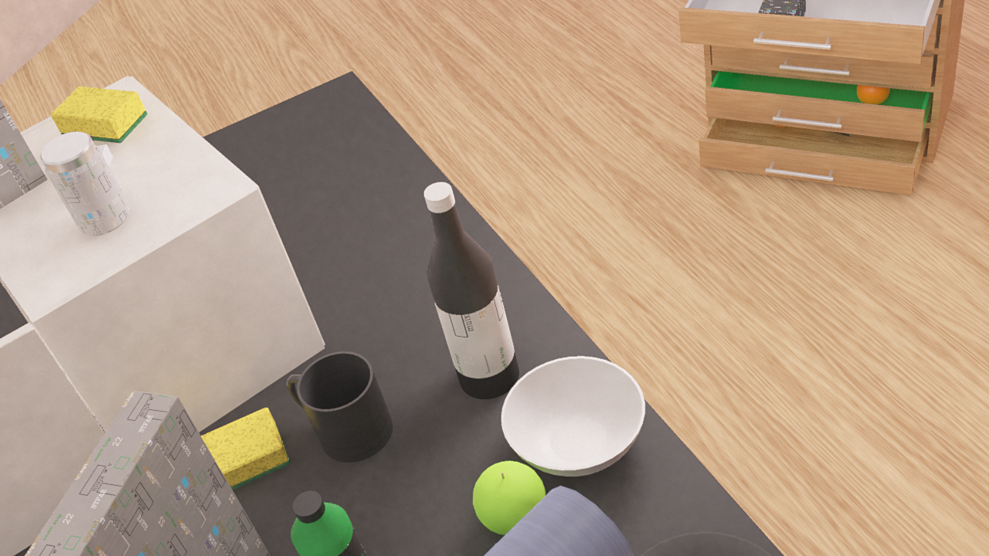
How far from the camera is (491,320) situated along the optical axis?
1288mm

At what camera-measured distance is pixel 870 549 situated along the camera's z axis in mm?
2043

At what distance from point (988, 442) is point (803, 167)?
2.770 ft

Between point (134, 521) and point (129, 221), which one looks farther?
point (129, 221)

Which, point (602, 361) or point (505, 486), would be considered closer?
point (505, 486)

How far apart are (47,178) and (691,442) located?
1.384 metres

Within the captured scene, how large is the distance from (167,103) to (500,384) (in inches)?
100.80

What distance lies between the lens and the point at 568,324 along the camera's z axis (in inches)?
56.53

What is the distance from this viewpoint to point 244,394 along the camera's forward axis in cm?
143.5

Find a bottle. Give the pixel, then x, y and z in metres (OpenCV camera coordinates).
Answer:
[468, 303], at (-0.029, 0.028, 1.256)

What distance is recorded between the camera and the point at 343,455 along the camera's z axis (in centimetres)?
133.0

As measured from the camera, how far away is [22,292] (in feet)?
4.067

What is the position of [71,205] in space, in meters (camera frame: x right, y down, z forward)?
(-0.472, -0.081, 1.253)

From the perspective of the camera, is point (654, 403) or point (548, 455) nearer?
point (548, 455)

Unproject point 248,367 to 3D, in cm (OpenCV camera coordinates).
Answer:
(-31.1, 11.4, 141.8)

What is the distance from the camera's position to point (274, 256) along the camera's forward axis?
1360mm

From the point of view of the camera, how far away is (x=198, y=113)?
3.516 metres

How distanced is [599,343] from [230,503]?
144.6 cm

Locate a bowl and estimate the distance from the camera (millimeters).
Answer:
(573, 415), 1323 millimeters
